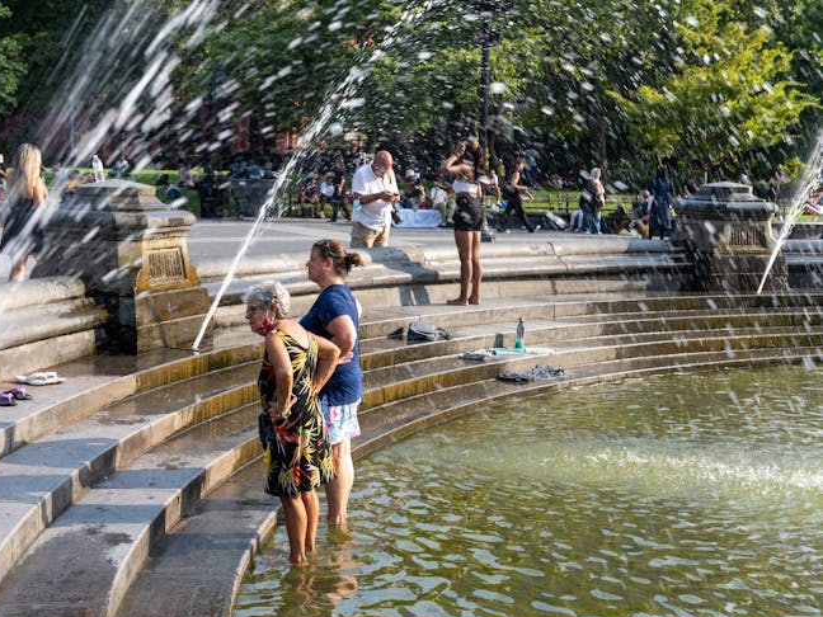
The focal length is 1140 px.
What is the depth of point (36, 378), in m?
8.094
